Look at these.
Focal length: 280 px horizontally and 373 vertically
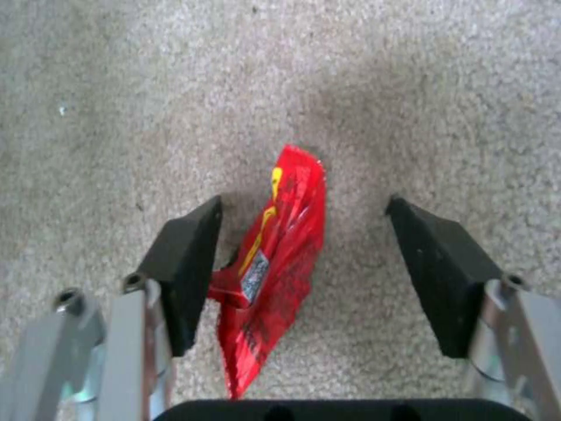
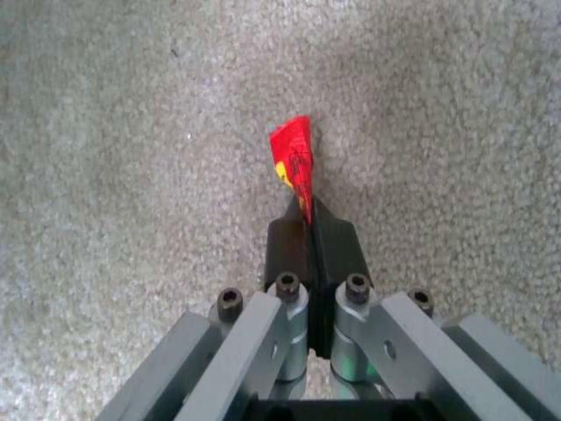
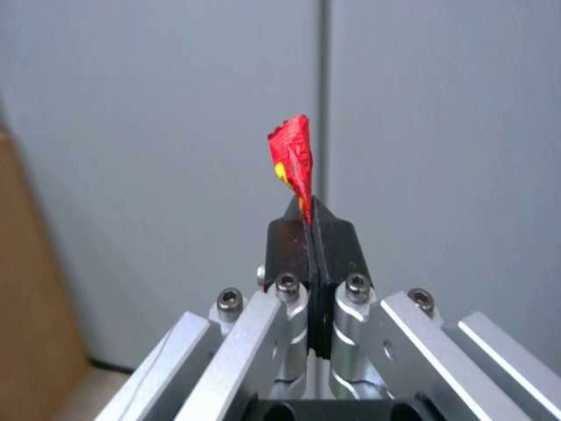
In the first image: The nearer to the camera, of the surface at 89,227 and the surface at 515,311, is the surface at 515,311.
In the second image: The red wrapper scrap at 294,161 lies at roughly 0.119 metres from the camera.
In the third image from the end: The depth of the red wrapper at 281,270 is 0.122 metres.
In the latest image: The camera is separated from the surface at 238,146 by 0.412 metres.
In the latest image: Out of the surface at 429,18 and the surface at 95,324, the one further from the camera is the surface at 95,324.
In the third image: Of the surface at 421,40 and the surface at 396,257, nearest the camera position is the surface at 421,40.
